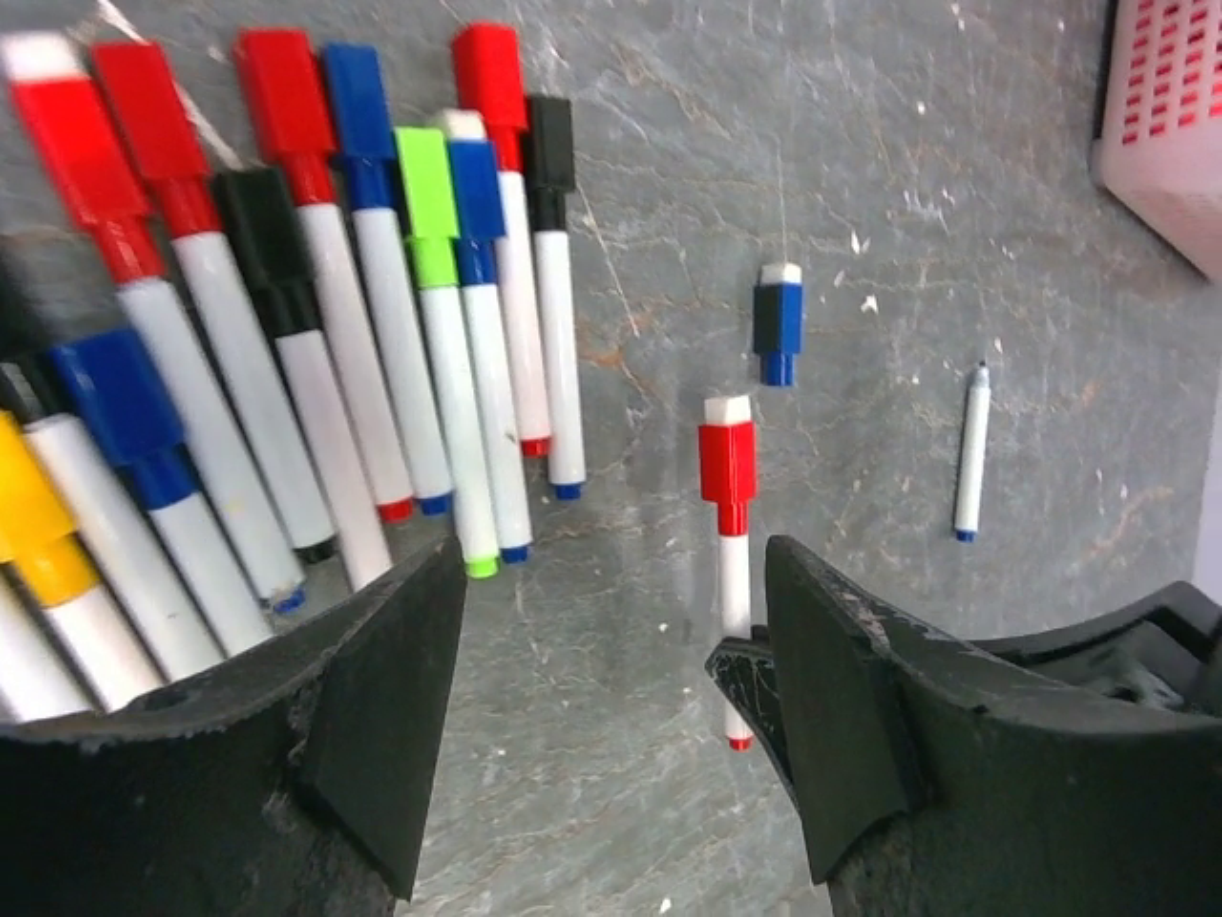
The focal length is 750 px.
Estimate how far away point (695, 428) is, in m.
0.241
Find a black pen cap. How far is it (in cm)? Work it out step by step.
Pixel: (256, 209)
Edges: (244, 171), (295, 333)
Apparent size = sqrt((295 - 244)**2 + (333 - 171)**2) = 170 px
Actual size ~ 3.2 cm
Depth = focal length * actual size / apparent size = 750 * 3.2 / 170 = 14.1 cm
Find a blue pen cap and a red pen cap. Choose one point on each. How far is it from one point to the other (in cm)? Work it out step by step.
Blue pen cap: pixel (350, 65), depth ~ 15.4 cm
Red pen cap: pixel (277, 67), depth ~ 14.6 cm
Difference across the image ~ 1.2 cm
Depth difference = 15.4 - 14.6 = 0.8 cm
Total distance = sqrt(difference across the image**2 + depth difference**2) = sqrt(1.2**2 + 0.8**2) = 1.4 cm
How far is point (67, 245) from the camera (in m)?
0.137
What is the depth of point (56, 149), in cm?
12.6
